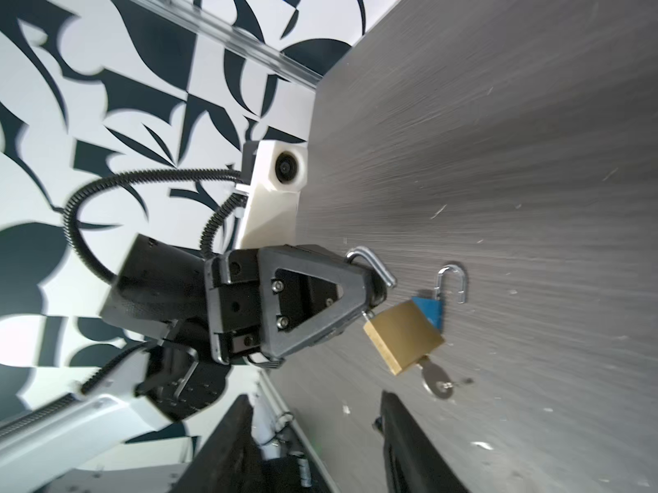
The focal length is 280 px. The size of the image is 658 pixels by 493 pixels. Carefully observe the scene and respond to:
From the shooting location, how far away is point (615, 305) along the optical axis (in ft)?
0.62

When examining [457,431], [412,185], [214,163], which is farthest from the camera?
[214,163]

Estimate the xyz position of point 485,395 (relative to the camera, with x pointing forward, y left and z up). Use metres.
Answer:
(0.248, -0.138, -0.124)

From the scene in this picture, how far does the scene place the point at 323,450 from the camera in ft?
1.44

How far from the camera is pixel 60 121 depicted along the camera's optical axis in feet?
1.69

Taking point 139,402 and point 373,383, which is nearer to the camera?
point 139,402

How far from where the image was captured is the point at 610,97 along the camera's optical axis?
0.21 m

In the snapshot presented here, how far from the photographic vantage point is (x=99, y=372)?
0.27 metres

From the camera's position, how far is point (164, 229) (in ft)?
2.02

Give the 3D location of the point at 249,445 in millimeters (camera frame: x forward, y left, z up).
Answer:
(87, 26, -60)

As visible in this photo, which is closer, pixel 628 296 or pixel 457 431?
pixel 628 296

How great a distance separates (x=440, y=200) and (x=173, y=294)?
0.29 m

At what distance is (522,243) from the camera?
24.4 cm

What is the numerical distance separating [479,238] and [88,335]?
0.72 m

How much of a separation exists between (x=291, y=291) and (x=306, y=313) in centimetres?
2.0

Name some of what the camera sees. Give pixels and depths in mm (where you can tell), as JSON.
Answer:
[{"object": "key", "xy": [436, 378]}, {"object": "brass padlock", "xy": [404, 337], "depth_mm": 135}]

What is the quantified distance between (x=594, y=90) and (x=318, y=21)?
0.54 meters

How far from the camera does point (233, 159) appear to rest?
0.68 meters
